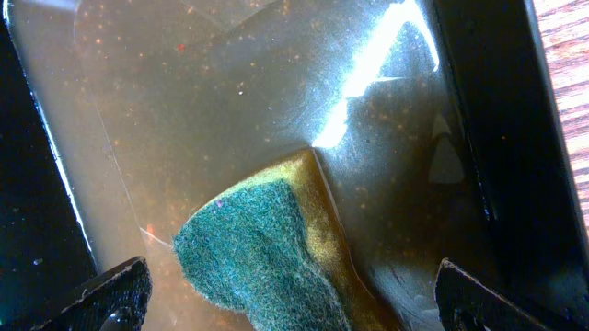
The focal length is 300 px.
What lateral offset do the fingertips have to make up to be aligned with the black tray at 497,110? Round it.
5 cm right
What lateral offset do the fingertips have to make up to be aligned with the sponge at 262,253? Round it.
1 cm left
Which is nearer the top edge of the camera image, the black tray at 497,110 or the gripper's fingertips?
the black tray at 497,110
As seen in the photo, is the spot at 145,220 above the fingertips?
yes
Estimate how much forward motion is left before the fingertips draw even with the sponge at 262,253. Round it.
1 cm
